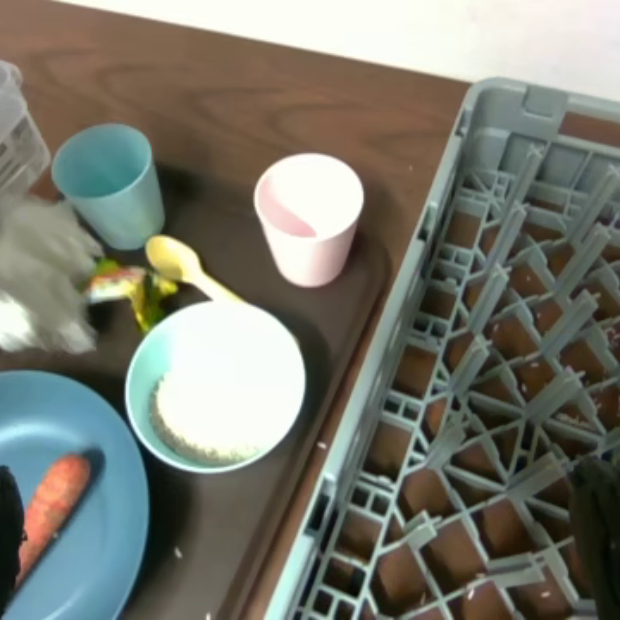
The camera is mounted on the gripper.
Prompt: Should a rope on the carrot be pulled leftwards to centre it in the frame?
Response: No.

Prompt: If this photo were rotated 180 degrees, which side would the carrot be on, left or right?
Response: Right.

